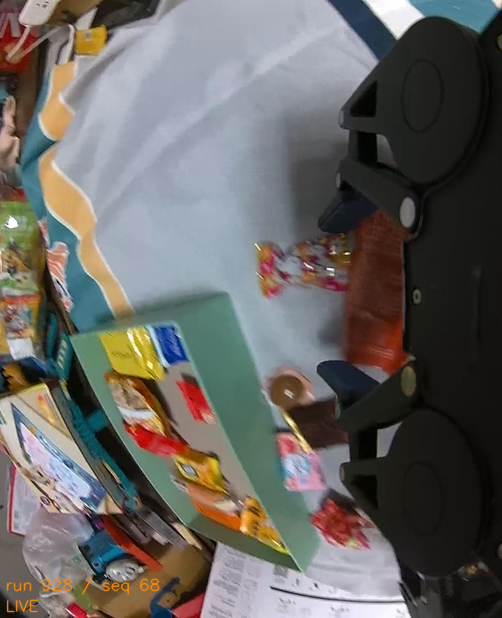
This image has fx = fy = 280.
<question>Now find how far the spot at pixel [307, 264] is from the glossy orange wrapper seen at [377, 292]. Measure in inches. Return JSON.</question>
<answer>{"answer_in": 1.8}</answer>
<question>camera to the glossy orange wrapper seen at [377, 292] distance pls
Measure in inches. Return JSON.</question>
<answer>{"answer_in": 5.9}</answer>
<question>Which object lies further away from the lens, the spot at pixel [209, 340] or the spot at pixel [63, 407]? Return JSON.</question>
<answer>{"answer": "spot at pixel [63, 407]"}</answer>
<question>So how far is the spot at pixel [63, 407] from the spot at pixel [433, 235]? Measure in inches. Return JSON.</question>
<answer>{"answer_in": 22.9}</answer>
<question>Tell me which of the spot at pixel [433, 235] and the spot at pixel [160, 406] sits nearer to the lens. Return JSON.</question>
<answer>{"answer": "spot at pixel [433, 235]"}</answer>
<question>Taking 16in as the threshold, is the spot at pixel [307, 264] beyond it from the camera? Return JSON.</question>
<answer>{"answer": false}</answer>
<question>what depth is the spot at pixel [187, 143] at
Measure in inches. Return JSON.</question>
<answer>{"answer_in": 7.8}</answer>
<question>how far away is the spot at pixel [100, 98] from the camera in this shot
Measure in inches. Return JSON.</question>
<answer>{"answer_in": 8.3}</answer>
